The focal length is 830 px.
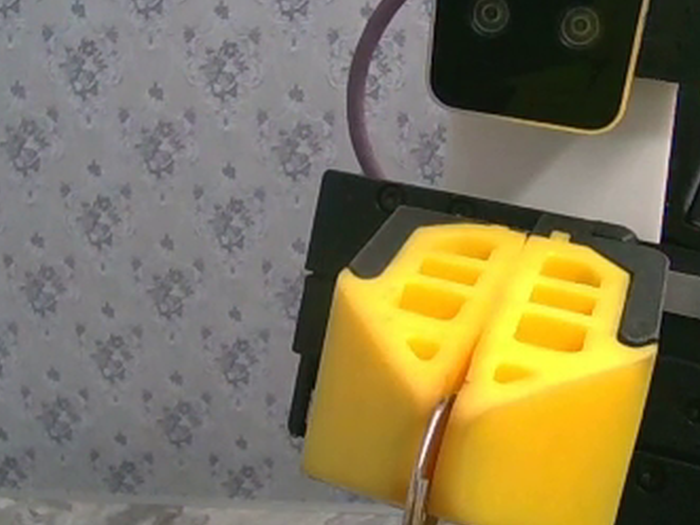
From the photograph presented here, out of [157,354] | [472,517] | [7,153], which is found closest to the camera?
[472,517]

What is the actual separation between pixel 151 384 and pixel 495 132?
2.134 feet

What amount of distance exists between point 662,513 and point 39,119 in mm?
654

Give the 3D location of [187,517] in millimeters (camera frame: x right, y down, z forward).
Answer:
(-136, 214, 696)

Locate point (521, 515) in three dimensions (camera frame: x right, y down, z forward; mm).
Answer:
(23, 33, 108)

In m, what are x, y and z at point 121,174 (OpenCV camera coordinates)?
(-0.194, -0.074, 0.718)

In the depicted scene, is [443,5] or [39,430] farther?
[39,430]

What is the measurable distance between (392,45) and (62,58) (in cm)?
27.0

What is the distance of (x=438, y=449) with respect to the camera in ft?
0.34

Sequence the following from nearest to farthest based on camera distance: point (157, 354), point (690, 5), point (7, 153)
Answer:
point (690, 5) → point (7, 153) → point (157, 354)

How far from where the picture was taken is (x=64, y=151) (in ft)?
2.35

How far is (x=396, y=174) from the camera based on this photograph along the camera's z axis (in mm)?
702

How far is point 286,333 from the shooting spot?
2.465 feet

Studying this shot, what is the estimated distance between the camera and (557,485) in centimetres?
11.0

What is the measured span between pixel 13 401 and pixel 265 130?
1.179 ft

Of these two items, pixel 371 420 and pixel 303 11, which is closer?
pixel 371 420

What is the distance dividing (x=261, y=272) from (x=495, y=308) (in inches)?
24.22

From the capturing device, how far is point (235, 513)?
69.9 cm

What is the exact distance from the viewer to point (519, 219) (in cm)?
17.1

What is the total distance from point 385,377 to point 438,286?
0.97 inches

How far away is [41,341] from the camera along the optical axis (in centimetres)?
77.2

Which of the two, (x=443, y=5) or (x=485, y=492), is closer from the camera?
(x=485, y=492)

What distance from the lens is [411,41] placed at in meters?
0.67
